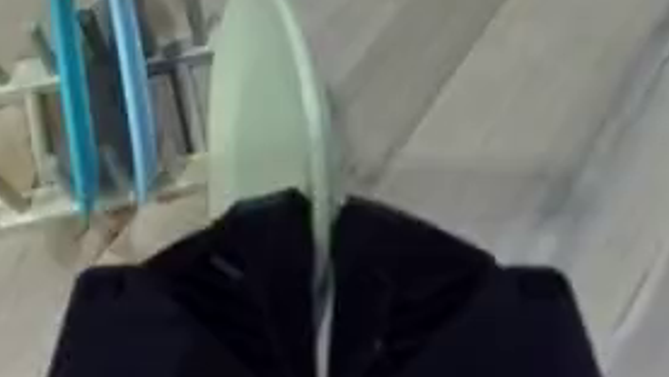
Quick one: depth of pixel [522, 83]?
(A) 9.2 inches
(B) 4.5 inches
(C) 18.7 inches
(D) 38.1 inches

(C) 18.7 inches

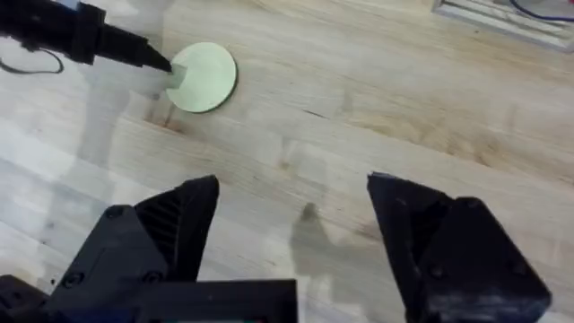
Quick one: depth of pixel [354, 303]?
(A) 15.8 inches
(B) 6.8 inches
(C) 10.3 inches
(D) 4.4 inches

(A) 15.8 inches

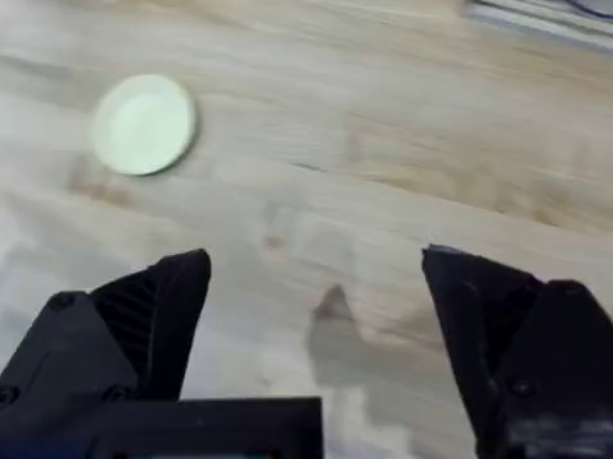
Quick one: depth of pixel [153, 177]?
(A) 19.4 inches
(B) 30.6 inches
(C) 48.3 inches

(A) 19.4 inches

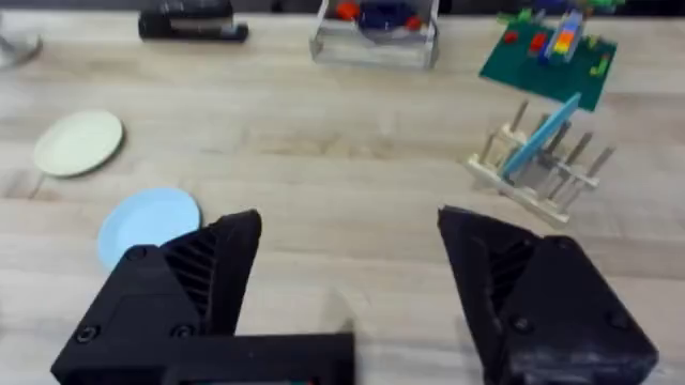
Quick one: depth of pixel [160, 75]?
(A) 12.4 inches
(B) 24.2 inches

(B) 24.2 inches

